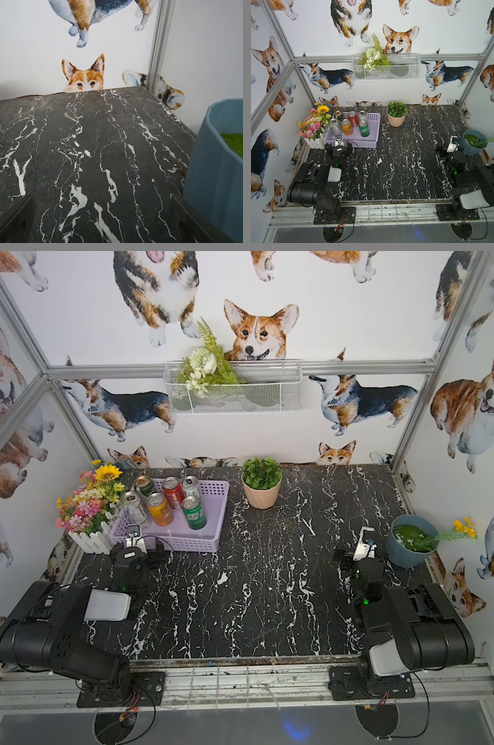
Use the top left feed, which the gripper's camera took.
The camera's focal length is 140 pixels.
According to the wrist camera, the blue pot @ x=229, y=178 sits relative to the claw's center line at 9 mm up.
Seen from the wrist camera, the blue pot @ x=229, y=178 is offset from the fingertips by 94 mm right.
